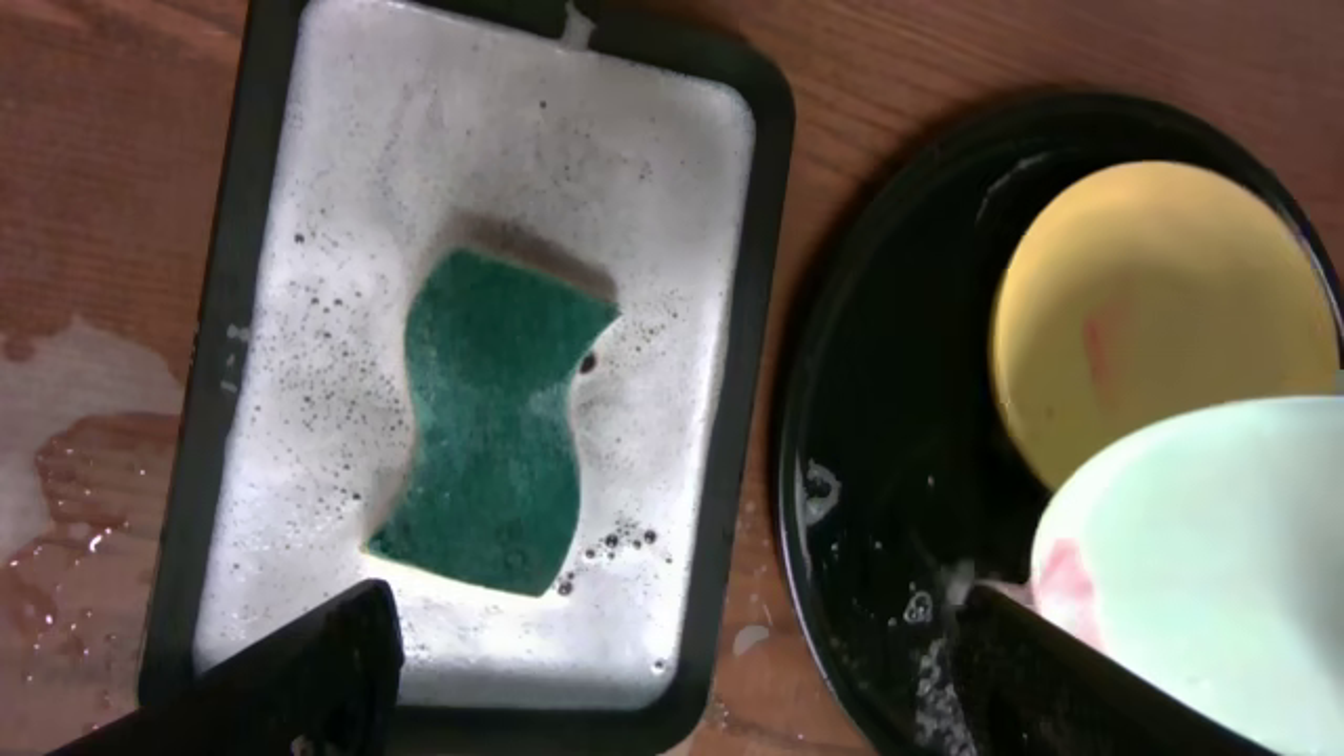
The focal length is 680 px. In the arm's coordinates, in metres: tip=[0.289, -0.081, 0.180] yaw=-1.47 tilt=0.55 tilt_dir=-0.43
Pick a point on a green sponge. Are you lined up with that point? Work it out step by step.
Green sponge: at (494, 421)
Spot straight below the gripper: (543, 473)
Offset right in the picture ≈ -0.018 m
Offset up in the picture ≈ 0.020 m
Picture right, in the arm's axes = (cos(yaw), sin(yaw)) = (cos(-1.47), sin(-1.47)) = (0.101, -0.995)
Picture up, in the arm's axes = (-sin(yaw), cos(yaw)) = (0.995, 0.101)
Move = offset right × picture right + offset up × picture up = -0.018 × (0.101, -0.995) + 0.020 × (0.995, 0.101) = (0.018, 0.020) m
New position = tip + move = (0.289, -0.081) + (0.018, 0.020) = (0.307, -0.061) m
Length of the move = √(0.018² + 0.020²) = 0.027 m
Lined up (within 0.02 m)? 0.027 ≥ 0.02, so no
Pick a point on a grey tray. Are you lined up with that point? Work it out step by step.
Grey tray: at (694, 190)
Spot straight below the gripper: (543, 473)
Offset right in the picture ≈ 0.061 m
Offset up in the picture ≈ 0.113 m
Picture right, in the arm's axes = (cos(yaw), sin(yaw)) = (cos(-1.47), sin(-1.47)) = (0.101, -0.995)
Picture up, in the arm's axes = (-sin(yaw), cos(yaw)) = (0.995, 0.101)
Move = offset right × picture right + offset up × picture up = 0.061 × (0.101, -0.995) + 0.113 × (0.995, 0.101) = (0.119, -0.049) m
New position = tip + move = (0.289, -0.081) + (0.119, -0.049) = (0.408, -0.130) m
Length of the move = √(0.119² + (-0.049)²) = 0.129 m
Lined up (within 0.02 m)? 0.129 ≥ 0.02, so no
